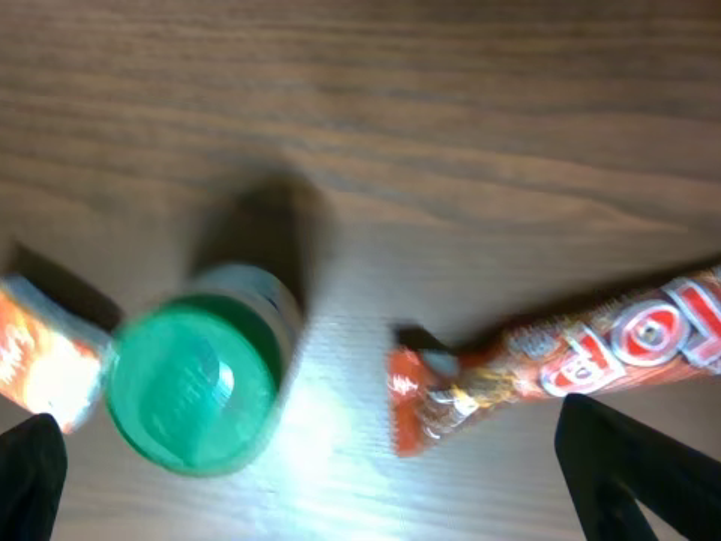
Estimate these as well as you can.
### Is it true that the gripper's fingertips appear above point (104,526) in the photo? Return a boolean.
True.

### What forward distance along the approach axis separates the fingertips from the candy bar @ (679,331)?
The candy bar @ (679,331): 107 millimeters.

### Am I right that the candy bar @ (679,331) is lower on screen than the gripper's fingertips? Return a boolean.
False.

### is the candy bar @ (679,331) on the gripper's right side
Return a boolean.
true

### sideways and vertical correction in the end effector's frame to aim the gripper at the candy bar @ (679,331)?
You'd move 164 millimeters right and 40 millimeters down.

